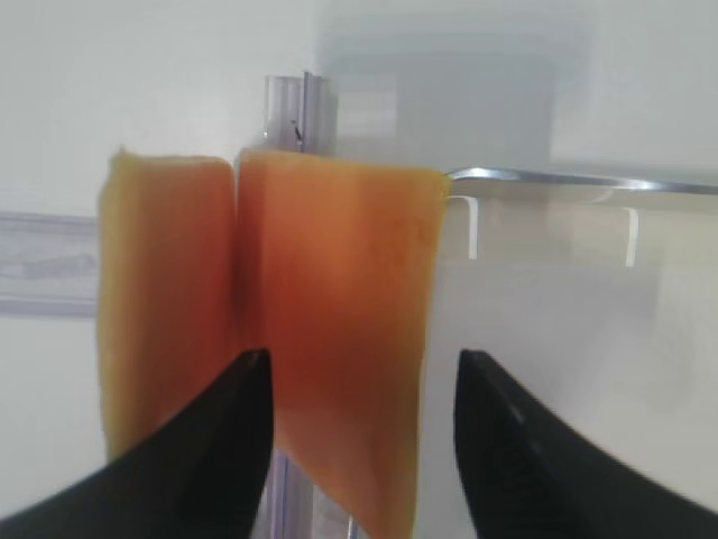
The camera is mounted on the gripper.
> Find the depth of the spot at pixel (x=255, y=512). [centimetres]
Close to 10.6 cm.
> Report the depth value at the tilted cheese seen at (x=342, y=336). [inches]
Estimated at 4.8 in.
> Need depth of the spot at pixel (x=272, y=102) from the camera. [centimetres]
Roughly 17.5 cm from the viewpoint.
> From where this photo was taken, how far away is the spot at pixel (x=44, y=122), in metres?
Approximately 0.177 m.
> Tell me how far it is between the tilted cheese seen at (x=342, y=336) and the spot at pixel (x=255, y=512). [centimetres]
roughly 3.8 cm
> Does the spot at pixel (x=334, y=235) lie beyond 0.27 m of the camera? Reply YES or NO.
NO
